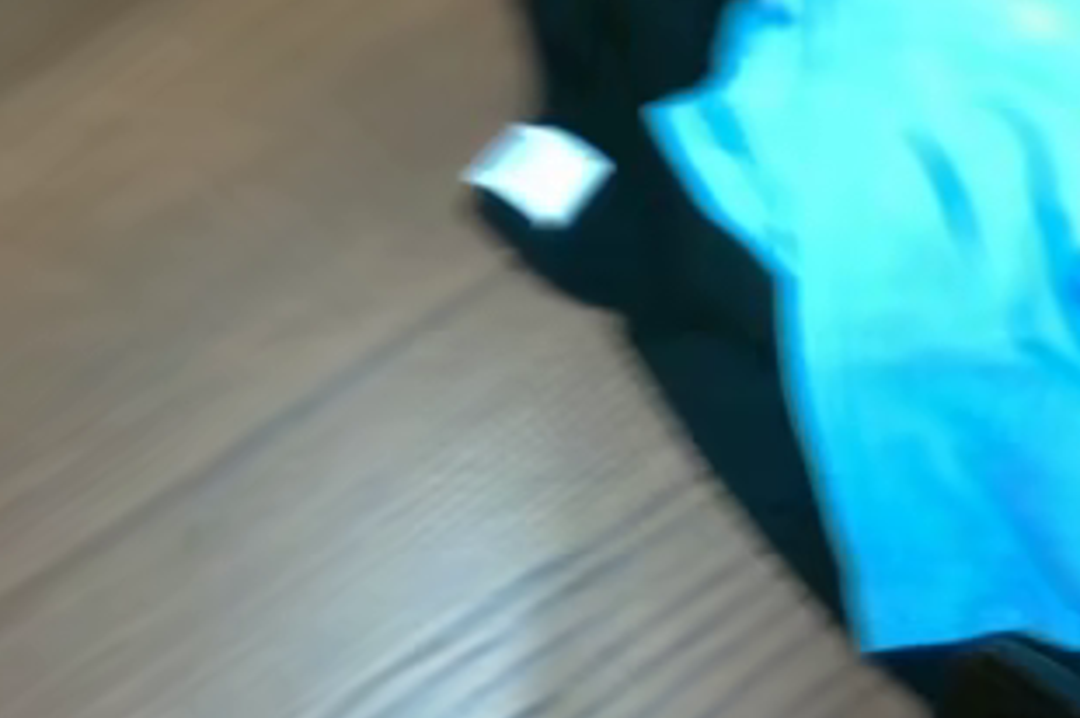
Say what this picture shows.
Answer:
A blurry close-up of bright blue and black cloth lying on a wood-grain surface.
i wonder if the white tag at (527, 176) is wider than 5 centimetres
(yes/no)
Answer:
no
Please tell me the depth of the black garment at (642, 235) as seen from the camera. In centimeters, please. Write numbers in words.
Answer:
thirty-four centimetres
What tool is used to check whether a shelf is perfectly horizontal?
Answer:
A spirit level
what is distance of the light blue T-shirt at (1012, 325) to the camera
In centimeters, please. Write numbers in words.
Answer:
thirty centimetres
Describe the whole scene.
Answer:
A brownish-grey wood-grain surface fills the left side of the blurry photo, with light reflecting off its lower part. On the right, a bright blue piece of cloth lies over black cloth, and a small white patch sits at the black cloth's edge.
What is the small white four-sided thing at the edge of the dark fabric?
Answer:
It looks like a white tag or label.
